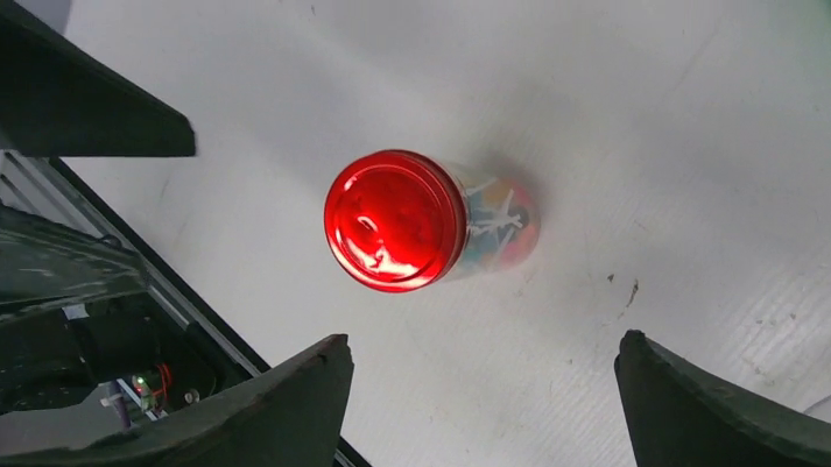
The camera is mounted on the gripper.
Determine whether the red lid is within 6 in of the end-effector fingertips. -> yes
